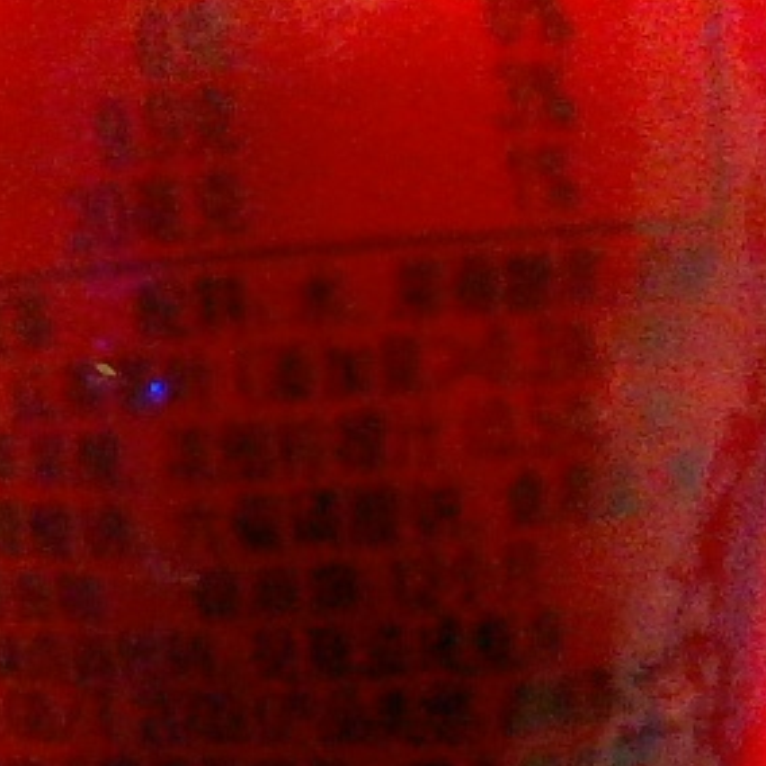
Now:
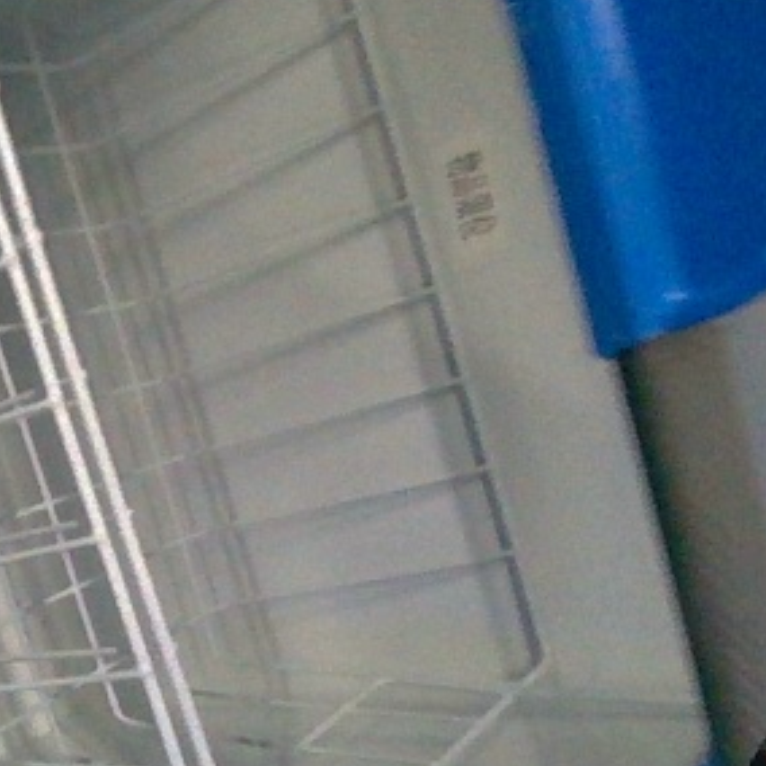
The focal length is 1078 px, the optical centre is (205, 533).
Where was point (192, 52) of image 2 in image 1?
out of view
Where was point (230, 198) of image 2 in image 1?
out of view
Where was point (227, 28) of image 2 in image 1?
out of view
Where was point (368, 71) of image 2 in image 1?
out of view
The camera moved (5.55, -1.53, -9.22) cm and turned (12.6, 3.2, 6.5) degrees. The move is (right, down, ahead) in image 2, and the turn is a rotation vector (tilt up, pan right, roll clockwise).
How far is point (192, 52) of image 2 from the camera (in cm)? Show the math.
Match in image 1: out of view, so can't triangulate
Depth ~ 50.3 cm
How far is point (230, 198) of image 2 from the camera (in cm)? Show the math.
Match in image 1: out of view, so can't triangulate
Depth ~ 51.2 cm
